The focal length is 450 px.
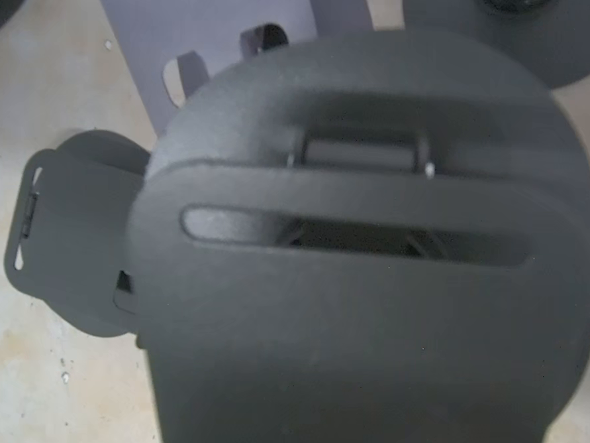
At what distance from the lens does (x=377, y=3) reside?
173 mm

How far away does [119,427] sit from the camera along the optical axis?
19.9 centimetres

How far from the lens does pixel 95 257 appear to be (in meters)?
0.186

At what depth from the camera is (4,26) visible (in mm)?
230

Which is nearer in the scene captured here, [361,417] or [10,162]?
[361,417]

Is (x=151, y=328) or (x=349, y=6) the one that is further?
(x=349, y=6)

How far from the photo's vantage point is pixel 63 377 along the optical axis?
0.687ft

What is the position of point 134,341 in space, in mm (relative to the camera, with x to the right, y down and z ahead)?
(-69, 49, 199)

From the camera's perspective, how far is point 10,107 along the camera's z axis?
0.227 metres

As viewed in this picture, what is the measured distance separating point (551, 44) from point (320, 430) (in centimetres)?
15.0

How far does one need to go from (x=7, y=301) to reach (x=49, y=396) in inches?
1.84

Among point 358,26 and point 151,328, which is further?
point 358,26

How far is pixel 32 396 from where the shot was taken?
21.4 centimetres

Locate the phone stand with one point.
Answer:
[359,312]

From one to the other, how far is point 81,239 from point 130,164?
0.113 ft

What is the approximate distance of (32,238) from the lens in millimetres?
195

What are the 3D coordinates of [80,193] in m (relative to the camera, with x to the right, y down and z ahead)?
(-0.085, -0.010, 0.190)

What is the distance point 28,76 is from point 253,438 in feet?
0.718
